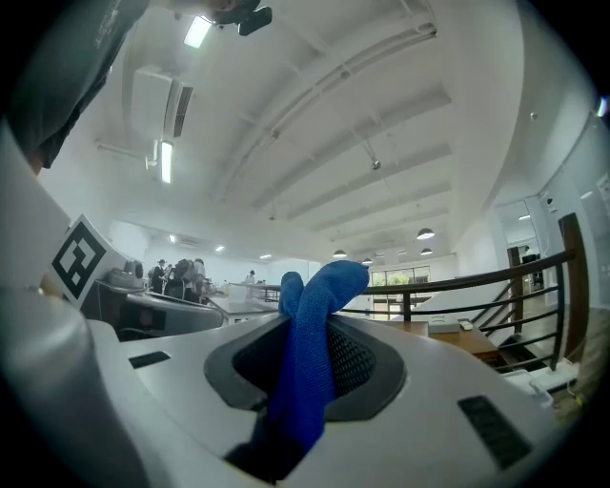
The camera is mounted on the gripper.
How far is it from the spot at pixel (409, 234) over to the cloth located at (319, 296)? Tell me briefly.
Answer: Somewhere around 20.6 ft.
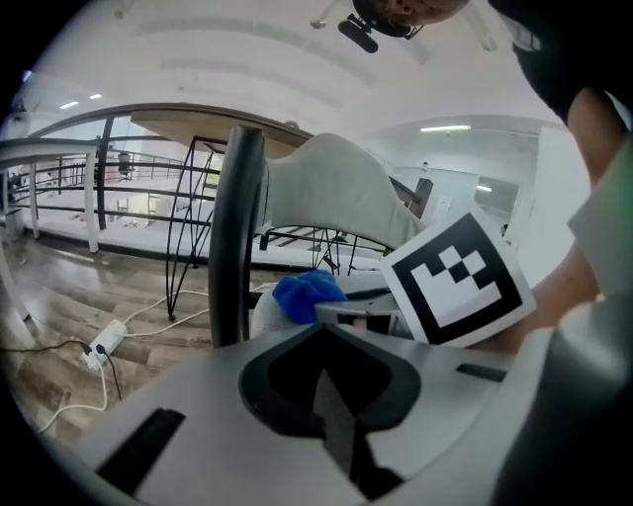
How far is it from the blue cloth located at (308, 295) over to the black chair leg located at (238, 238)? Tell me briefly.
Answer: Somewhere around 0.4 ft.
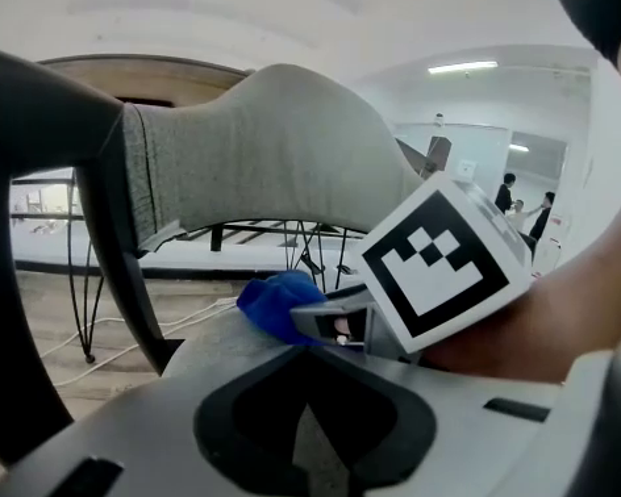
How far is it from the blue cloth located at (274, 303) over to the spot at pixel (408, 111)? Tell me briefly.
Answer: Somewhere around 15.5 ft.
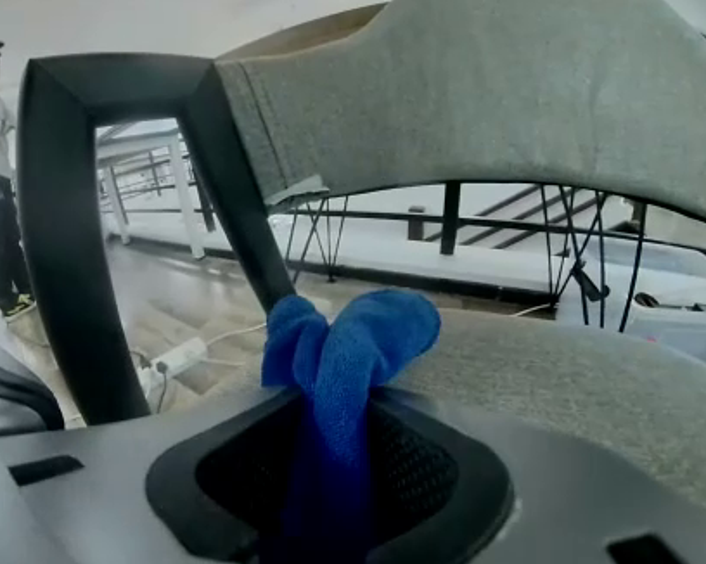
How far is it from the bunched blue cloth located at (346, 338) over to the spot at pixel (471, 284)? Tell me briefly.
Answer: Somewhere around 3.0 ft.
